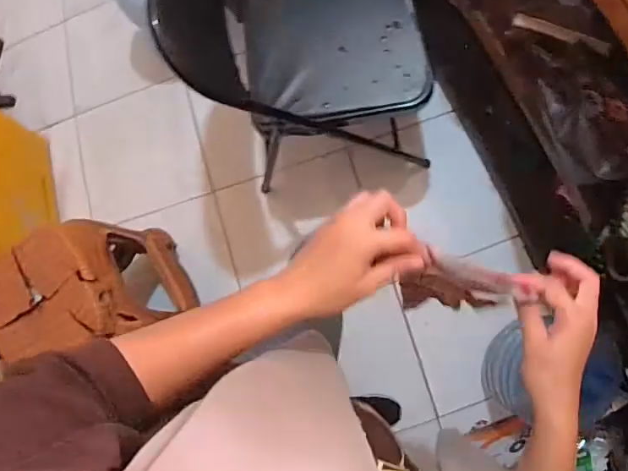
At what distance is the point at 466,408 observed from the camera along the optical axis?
4.514ft

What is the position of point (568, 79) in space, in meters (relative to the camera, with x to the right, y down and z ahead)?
(0.467, -0.266, 0.833)

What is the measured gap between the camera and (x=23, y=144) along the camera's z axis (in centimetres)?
142.7

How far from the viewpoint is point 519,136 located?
1375 mm

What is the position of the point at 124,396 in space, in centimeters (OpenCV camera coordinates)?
(-14.0, 12.6, 36.4)

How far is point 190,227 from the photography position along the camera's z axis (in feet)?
4.984

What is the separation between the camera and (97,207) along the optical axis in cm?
156.1

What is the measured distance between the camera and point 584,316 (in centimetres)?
38.9

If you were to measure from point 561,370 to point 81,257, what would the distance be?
0.886m

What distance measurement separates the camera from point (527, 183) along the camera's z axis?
137.1 cm

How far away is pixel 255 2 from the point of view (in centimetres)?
115.7

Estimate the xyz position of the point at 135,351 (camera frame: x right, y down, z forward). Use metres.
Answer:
(-0.139, 0.095, 0.389)

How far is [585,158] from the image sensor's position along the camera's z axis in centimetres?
83.2
